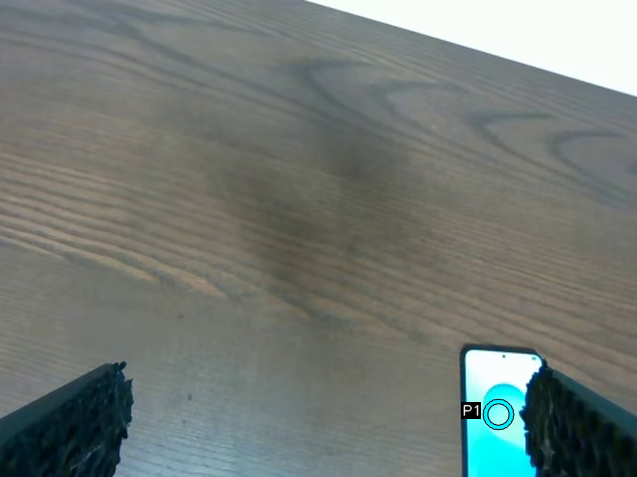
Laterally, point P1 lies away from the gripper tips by 141 mm right.
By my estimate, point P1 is 362 mm from the camera.
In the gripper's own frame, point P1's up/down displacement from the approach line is 220 mm down.
